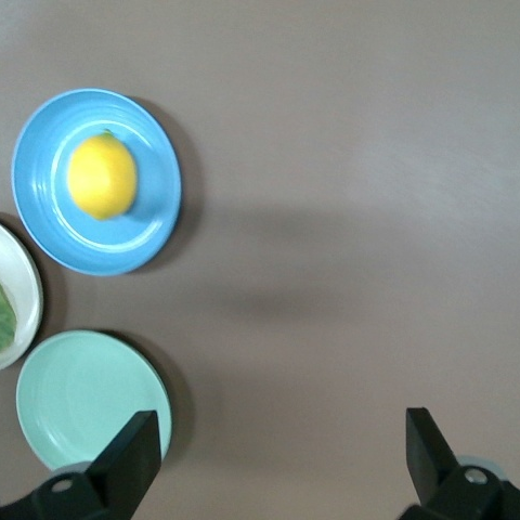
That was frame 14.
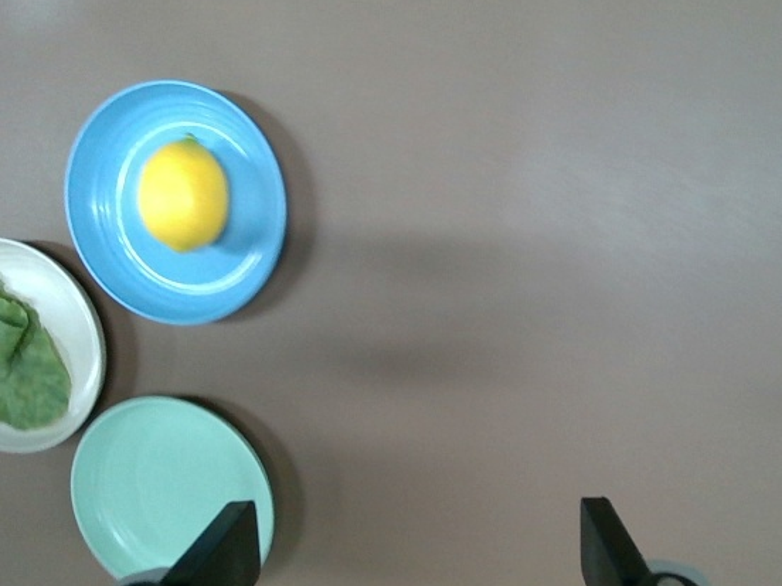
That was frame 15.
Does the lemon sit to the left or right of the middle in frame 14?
left

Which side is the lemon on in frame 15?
left

